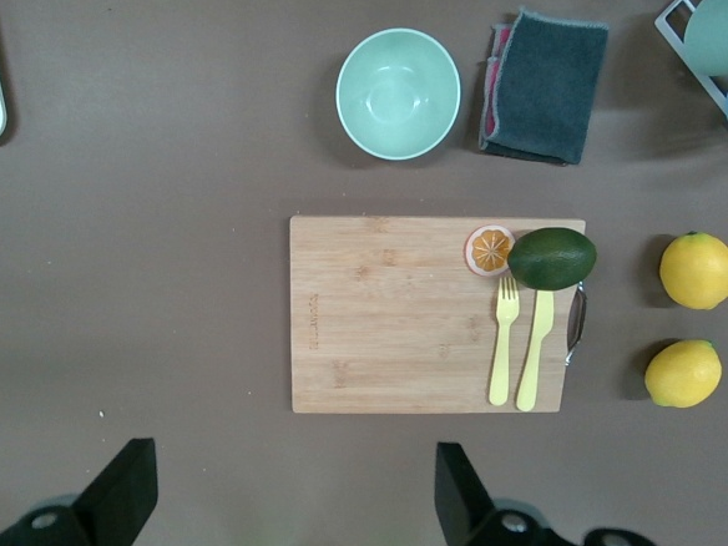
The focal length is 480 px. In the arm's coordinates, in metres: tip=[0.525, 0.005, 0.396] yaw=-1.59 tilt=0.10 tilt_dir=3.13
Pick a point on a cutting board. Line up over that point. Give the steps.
Cutting board: at (404, 316)
Going straight down, the gripper lands at: (318, 258)
Error right in the image ≈ 0.097 m
Error up in the image ≈ -0.069 m
Image right, in the arm's axes = (cos(yaw), sin(yaw)) = (cos(-1.59), sin(-1.59)) = (-0.019, -1.000)
Image up, in the arm's axes = (-sin(yaw), cos(yaw)) = (1.000, -0.019)
Move = error right · image right + error up · image up = 0.097 · (-0.019, -1.000) + (-0.069) · (1.000, -0.019) = (-0.071, -0.096) m
Target = tip + move = (0.525, 0.005) + (-0.071, -0.096) = (0.454, -0.091) m
Length of the move = √((-0.071)² + (-0.096)²) = 0.119 m
Lined up before the move (within 0.02 m)? 0.119 ≥ 0.02, so no
